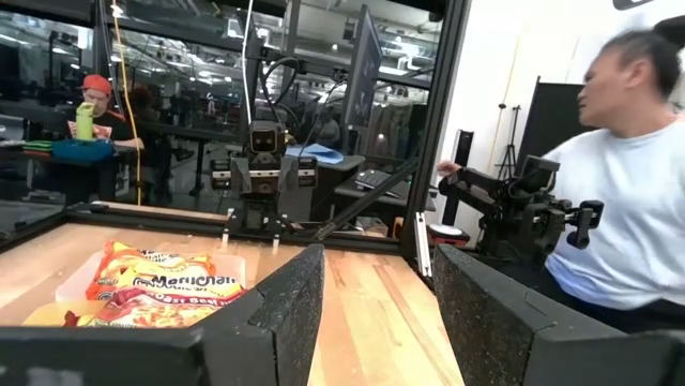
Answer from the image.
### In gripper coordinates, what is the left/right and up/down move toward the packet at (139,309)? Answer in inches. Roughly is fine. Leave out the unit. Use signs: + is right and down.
(-8, 6)

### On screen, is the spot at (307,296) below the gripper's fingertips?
yes

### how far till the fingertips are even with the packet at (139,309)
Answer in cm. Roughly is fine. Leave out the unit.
17

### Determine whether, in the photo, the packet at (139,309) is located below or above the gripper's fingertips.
below

